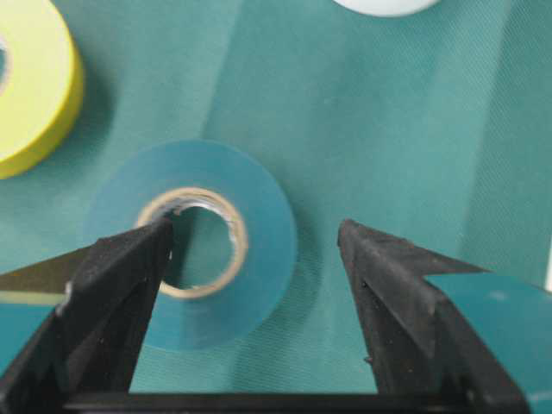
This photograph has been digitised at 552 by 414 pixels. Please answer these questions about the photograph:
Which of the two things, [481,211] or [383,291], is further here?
[481,211]

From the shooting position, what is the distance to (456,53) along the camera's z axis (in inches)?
8.97

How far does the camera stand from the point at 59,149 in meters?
0.20

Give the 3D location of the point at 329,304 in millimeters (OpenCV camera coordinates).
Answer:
(21, 32, 204)

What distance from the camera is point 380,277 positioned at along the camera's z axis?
0.383 feet

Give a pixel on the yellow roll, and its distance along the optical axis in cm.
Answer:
(34, 85), 18.8 cm

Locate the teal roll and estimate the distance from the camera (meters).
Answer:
(259, 250), 0.187 meters

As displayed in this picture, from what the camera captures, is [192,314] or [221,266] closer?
[192,314]

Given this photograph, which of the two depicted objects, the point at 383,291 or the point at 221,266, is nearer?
the point at 383,291

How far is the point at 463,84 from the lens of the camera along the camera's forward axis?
0.23 metres

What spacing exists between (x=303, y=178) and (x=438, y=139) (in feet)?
0.19

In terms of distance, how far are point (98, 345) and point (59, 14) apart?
0.15 metres

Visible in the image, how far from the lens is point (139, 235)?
0.13 meters

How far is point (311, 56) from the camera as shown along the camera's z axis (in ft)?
0.73

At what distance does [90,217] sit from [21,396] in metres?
0.11

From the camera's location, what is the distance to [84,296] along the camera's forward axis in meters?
0.10

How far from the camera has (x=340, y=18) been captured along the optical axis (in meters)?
0.23

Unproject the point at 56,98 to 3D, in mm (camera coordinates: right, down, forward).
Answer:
(-73, -39, 188)

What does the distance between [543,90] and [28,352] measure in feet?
0.72
